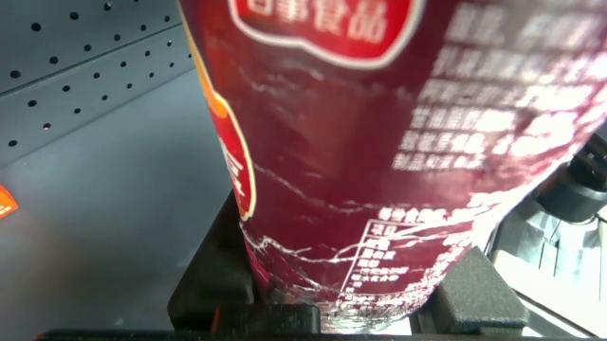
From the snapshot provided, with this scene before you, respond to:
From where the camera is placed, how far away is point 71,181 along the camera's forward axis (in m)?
0.213

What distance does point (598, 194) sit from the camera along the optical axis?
1.307 feet

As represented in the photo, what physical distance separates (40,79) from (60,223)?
0.316ft

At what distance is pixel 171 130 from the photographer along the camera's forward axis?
268 millimetres

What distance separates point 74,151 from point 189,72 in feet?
0.454

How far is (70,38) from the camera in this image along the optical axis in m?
0.204

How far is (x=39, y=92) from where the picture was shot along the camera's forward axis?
0.671 feet

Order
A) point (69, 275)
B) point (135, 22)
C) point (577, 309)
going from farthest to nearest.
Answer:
point (577, 309) → point (135, 22) → point (69, 275)

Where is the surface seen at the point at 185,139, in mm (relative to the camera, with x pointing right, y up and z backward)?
(-101, 30, -266)

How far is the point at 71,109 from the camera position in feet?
0.750

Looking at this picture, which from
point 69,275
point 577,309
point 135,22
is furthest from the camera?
point 577,309

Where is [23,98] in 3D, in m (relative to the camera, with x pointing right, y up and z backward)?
(-0.181, 0.050, -0.198)

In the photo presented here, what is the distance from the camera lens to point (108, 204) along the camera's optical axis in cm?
21.1

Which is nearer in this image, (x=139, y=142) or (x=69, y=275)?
(x=69, y=275)

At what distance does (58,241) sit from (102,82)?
12.5 centimetres

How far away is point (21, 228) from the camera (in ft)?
0.610

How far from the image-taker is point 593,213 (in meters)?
0.418

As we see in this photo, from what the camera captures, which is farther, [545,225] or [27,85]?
[545,225]

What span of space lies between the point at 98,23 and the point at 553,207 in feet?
1.857

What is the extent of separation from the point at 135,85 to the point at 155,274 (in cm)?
16.9

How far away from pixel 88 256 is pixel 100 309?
0.034 meters

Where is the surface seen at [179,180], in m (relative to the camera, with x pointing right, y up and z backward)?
(-0.095, -0.005, -0.239)

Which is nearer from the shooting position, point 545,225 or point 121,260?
point 121,260
